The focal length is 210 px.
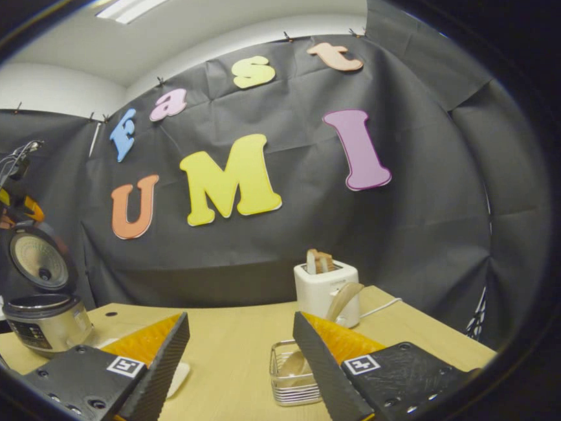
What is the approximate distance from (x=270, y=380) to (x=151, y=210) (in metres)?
0.829

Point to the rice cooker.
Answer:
(48, 320)

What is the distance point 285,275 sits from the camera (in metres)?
0.661

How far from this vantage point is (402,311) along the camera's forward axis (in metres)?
0.420

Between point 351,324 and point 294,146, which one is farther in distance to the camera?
point 294,146

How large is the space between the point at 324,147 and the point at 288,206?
254 mm

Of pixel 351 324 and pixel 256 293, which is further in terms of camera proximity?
pixel 256 293

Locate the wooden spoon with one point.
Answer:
(343, 298)

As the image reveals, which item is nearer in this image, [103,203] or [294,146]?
[294,146]

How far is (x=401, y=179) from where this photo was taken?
0.621m

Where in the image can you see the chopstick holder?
(293,374)

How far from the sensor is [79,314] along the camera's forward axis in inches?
10.66

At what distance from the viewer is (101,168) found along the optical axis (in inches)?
36.02

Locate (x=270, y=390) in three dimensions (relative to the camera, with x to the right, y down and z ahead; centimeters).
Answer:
(0.6, 30.7, 21.3)

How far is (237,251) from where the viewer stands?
68.1cm

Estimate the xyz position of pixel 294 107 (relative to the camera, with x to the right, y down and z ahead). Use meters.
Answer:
(0.072, -0.446, 0.732)

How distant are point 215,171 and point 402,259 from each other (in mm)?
740

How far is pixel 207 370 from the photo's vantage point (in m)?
0.270

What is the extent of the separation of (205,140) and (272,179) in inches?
13.66

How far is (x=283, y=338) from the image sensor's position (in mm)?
405
